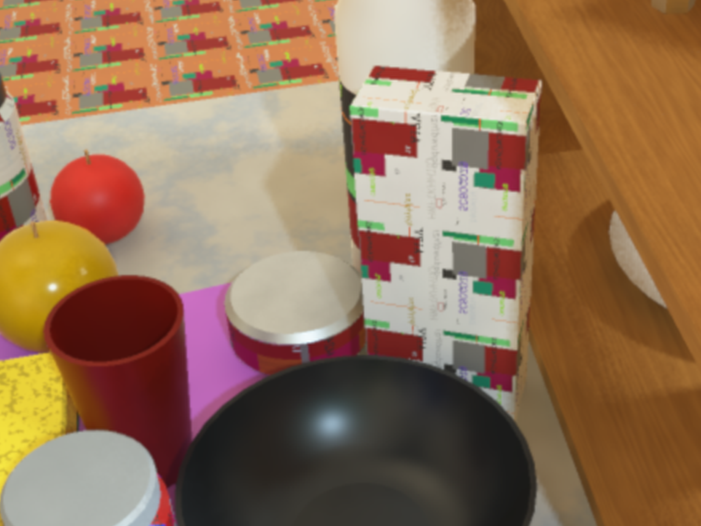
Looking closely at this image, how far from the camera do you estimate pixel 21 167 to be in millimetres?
691

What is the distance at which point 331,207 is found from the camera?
799 mm

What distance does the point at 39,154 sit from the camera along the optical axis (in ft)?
2.882

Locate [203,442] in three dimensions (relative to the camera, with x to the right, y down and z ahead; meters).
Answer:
(-0.073, 0.089, 0.563)

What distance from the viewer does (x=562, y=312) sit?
26.64 inches

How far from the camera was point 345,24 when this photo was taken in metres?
0.601

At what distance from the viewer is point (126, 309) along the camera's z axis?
1.936ft

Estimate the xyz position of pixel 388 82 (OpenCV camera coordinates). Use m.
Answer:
(0.018, -0.085, 0.540)

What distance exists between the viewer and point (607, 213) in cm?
75.3

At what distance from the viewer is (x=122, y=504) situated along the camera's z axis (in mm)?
447

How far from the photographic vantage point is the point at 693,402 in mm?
612

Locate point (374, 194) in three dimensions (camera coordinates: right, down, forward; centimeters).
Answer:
(1.2, -3.3, 55.2)
